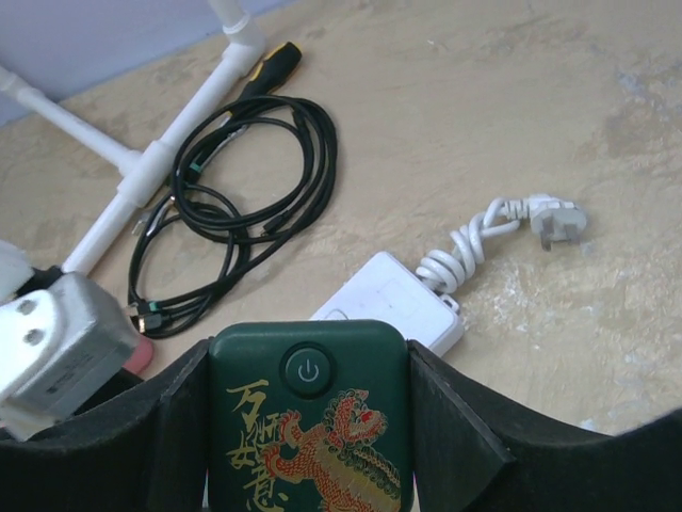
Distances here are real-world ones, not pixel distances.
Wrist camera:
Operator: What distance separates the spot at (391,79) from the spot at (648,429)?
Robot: I'd say 437 millimetres.
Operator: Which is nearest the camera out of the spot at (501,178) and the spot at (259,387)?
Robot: Should be the spot at (259,387).
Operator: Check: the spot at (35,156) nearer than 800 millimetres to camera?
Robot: yes
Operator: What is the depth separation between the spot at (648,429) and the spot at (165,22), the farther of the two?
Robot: The spot at (165,22) sits 556 millimetres further back.
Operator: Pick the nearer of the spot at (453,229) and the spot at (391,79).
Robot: Should be the spot at (453,229).
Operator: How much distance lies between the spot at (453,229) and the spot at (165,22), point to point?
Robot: About 490 millimetres apart.
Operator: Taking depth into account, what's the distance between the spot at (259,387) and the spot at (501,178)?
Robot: approx 291 millimetres
